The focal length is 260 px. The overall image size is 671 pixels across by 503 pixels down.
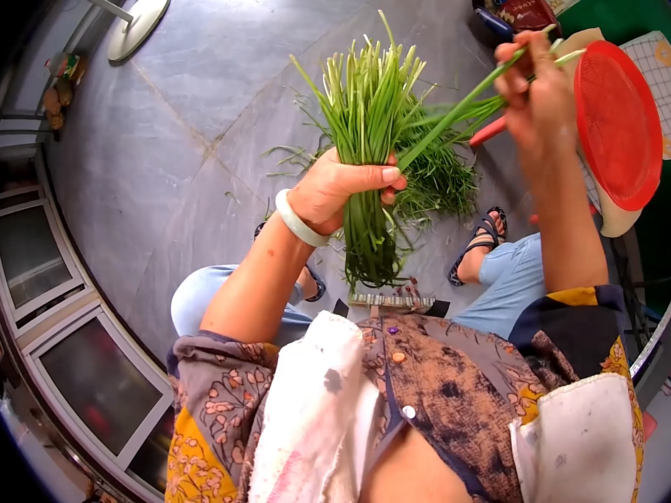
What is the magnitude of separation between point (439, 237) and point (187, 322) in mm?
652

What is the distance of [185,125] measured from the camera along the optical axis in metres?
0.664

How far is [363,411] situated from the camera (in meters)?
0.163

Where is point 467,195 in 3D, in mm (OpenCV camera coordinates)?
(377, -160, 657)

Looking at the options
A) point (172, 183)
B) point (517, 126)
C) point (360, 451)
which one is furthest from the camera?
point (172, 183)

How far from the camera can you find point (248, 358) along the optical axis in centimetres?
24.4

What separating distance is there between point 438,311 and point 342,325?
0.275 meters

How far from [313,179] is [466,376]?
0.757ft

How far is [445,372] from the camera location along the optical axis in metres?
0.194

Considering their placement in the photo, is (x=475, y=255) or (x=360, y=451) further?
(x=475, y=255)

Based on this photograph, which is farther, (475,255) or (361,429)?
(475,255)

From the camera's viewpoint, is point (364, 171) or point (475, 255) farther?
point (475, 255)

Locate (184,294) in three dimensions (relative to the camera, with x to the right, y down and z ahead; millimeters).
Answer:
(-202, 58, 299)

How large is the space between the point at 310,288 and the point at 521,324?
553 millimetres

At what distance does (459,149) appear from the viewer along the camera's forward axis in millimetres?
617

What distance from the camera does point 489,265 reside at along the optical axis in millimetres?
464

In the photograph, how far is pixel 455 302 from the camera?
725 millimetres

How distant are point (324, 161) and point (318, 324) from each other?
0.518 feet

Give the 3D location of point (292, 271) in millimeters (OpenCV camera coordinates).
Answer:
(-47, 21, 279)

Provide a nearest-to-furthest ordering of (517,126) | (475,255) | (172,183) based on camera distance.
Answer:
(517,126) → (475,255) → (172,183)

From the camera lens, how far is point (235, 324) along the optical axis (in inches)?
9.76

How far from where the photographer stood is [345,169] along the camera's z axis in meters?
0.233

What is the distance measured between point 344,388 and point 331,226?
16.9 centimetres
